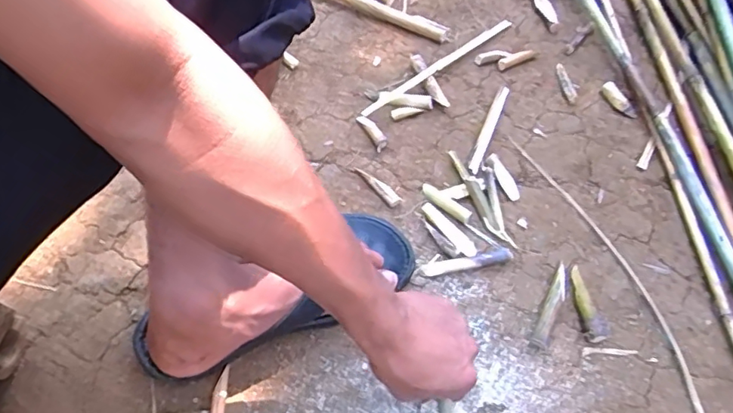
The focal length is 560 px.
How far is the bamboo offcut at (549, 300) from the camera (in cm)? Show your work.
Endpoints: (564, 264), (532, 345)
True size ~ 8.9 cm
Apparent size = sqrt((564 - 532)**2 + (345 - 264)**2) = 87 px
Depth = focal length * true size / apparent size = 560 * 8.9 / 87 = 57.3 cm
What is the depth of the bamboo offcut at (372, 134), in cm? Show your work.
Endpoints: (358, 116), (381, 150)
True size ~ 5.0 cm
Apparent size = sqrt((381 - 358)**2 + (150 - 116)**2) = 41 px
Depth = focal length * true size / apparent size = 560 * 5.0 / 41 = 68.3 cm
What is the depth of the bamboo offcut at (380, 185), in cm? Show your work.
Endpoints: (356, 167), (395, 207)
True size ~ 6.4 cm
Apparent size = sqrt((395 - 356)**2 + (207 - 167)**2) = 56 px
Depth = focal length * true size / apparent size = 560 * 6.4 / 56 = 64.0 cm
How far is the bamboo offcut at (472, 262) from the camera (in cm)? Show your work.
Endpoints: (420, 273), (512, 253)
True size ~ 10.0 cm
Apparent size = sqrt((512 - 420)**2 + (273 - 253)**2) = 94 px
Depth = focal length * true size / apparent size = 560 * 10.0 / 94 = 59.6 cm
